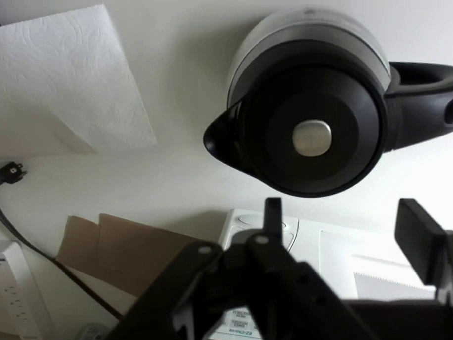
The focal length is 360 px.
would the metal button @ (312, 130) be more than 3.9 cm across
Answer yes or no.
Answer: No
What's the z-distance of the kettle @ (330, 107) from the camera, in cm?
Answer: About 23.9 cm
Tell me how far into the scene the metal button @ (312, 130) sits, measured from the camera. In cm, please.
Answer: About 24.7 cm
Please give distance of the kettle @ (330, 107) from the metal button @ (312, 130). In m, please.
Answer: About 0.020 m
